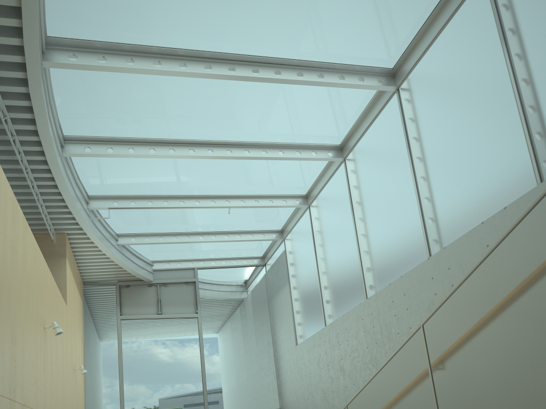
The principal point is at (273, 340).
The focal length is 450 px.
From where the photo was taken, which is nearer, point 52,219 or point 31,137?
point 31,137

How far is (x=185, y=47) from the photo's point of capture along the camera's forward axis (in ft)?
17.3

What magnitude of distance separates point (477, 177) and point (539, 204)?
2.87 m

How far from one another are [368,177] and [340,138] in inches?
40.1

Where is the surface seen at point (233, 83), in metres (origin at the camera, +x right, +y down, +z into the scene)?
(-0.53, -3.39, 5.99)

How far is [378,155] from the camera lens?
6.84 meters

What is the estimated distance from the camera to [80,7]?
4585 mm

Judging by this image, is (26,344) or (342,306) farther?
(342,306)

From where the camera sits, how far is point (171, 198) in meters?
8.64

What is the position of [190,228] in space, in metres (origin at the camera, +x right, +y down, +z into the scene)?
(-1.85, -2.50, 10.13)

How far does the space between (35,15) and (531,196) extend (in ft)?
15.7

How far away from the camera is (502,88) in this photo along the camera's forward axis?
4573 mm

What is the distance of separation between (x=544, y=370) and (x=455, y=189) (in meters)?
3.51

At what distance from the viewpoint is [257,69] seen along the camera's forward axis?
5688 millimetres

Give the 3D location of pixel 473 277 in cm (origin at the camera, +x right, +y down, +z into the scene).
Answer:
(128, -40, 289)

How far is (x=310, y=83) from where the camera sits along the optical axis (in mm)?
5894

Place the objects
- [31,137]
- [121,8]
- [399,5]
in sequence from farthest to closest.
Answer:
1. [31,137]
2. [399,5]
3. [121,8]

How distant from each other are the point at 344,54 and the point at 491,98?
2093 mm

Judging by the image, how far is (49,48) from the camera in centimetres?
494

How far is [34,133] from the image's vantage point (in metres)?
5.65

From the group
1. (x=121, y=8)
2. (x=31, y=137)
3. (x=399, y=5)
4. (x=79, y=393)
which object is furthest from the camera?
(x=79, y=393)

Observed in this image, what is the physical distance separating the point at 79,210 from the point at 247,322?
5515mm

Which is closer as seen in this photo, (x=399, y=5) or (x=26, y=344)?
(x=26, y=344)
